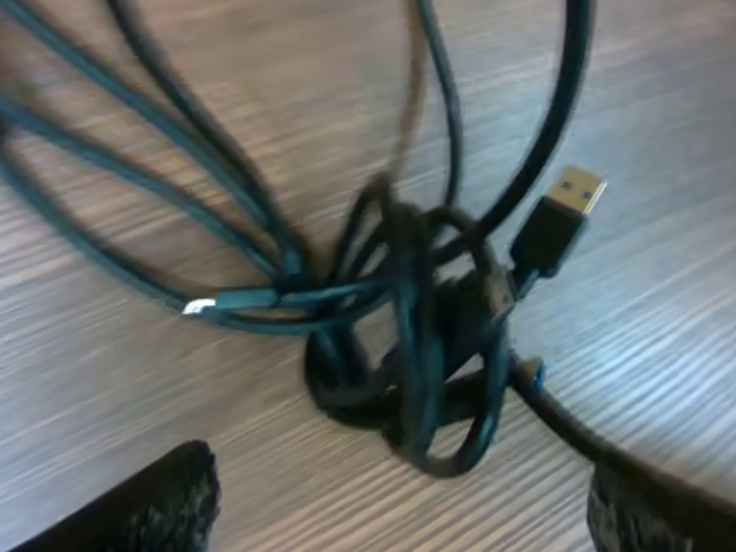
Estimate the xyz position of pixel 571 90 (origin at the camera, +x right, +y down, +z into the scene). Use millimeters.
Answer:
(93, -85, 243)

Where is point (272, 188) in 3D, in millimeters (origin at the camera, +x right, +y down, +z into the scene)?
(-35, -32, 206)

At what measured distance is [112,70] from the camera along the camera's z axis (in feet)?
0.601

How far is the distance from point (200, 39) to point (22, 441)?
0.481ft

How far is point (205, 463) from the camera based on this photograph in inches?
3.88

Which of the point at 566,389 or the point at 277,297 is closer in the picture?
the point at 277,297

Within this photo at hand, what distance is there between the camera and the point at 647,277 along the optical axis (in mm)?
282

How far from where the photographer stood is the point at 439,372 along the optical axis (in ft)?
0.408

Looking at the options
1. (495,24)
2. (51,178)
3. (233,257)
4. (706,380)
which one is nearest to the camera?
(51,178)

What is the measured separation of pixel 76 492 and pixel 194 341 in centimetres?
6.4

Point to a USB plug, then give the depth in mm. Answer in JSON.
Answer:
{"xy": [561, 220], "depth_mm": 146}

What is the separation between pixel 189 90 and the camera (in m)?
0.192

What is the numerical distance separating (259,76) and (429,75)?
6.9cm

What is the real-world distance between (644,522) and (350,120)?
0.174 metres

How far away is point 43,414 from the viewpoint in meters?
0.188

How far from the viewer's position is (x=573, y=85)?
243 millimetres

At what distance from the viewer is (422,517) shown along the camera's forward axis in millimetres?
248

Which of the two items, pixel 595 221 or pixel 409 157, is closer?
pixel 409 157
